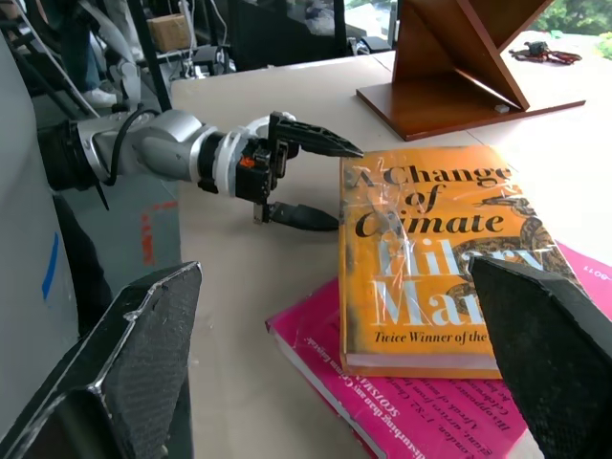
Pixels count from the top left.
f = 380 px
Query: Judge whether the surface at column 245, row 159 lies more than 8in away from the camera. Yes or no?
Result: yes
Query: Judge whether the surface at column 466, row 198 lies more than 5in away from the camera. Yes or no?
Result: yes
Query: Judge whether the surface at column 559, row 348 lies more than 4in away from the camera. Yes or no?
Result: no
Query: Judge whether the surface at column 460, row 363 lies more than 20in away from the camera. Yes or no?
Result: no
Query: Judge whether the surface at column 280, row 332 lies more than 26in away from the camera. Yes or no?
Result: no
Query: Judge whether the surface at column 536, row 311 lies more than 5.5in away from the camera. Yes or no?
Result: no
